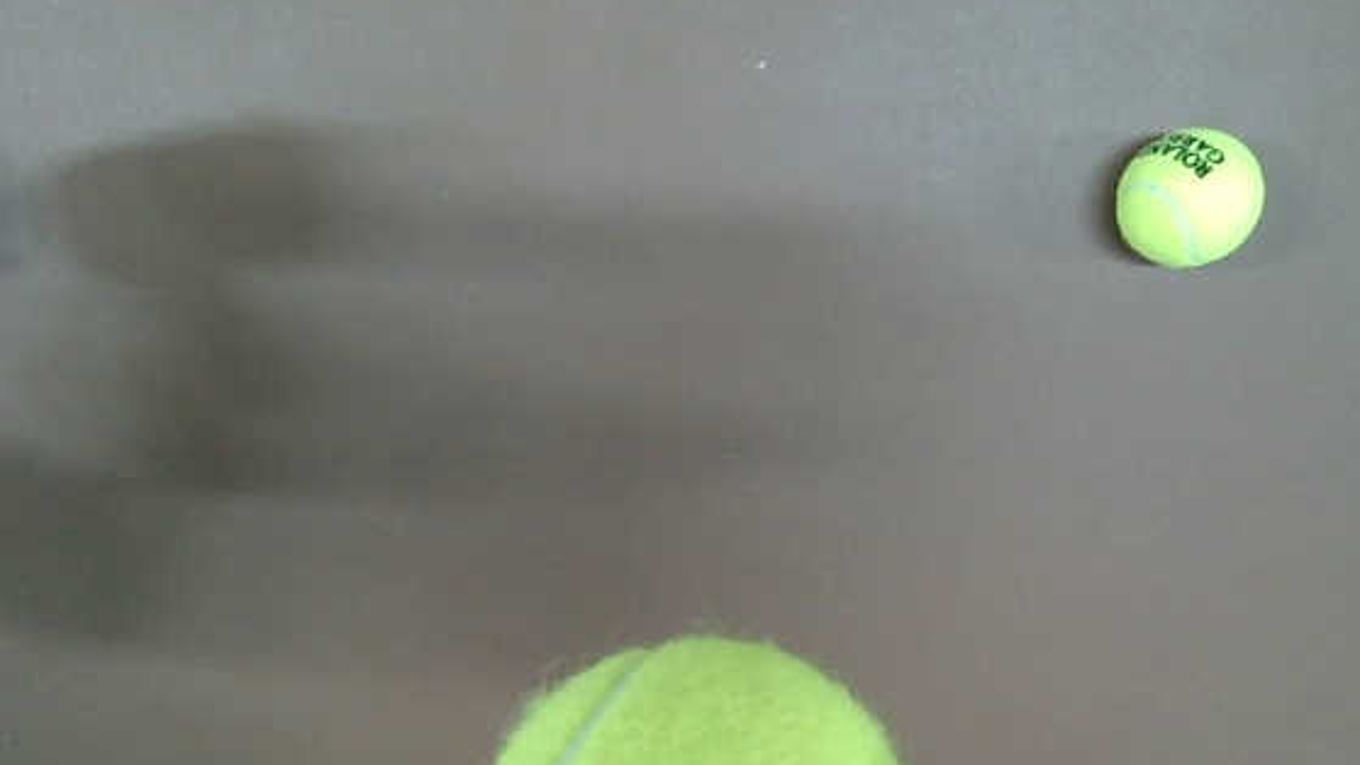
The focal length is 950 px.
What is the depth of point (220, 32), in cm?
51.9
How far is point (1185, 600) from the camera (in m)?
0.574
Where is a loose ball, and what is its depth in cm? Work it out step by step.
Location: (1190, 196)
Endpoints: (1190, 127), (1190, 266)
Apparent size = 266 − 127 = 139 px
Actual size ≈ 6.6 cm
Depth = focal length × actual size / apparent size = 950 × 6.6 / 139 = 45.1 cm
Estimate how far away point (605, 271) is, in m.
0.542
